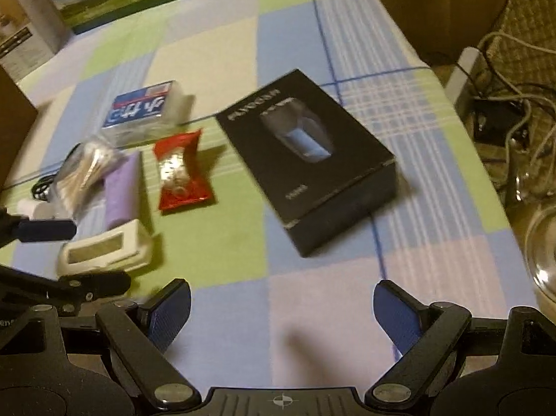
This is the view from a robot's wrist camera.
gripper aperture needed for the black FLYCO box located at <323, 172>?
76 mm
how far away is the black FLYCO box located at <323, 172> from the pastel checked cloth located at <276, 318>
93 mm
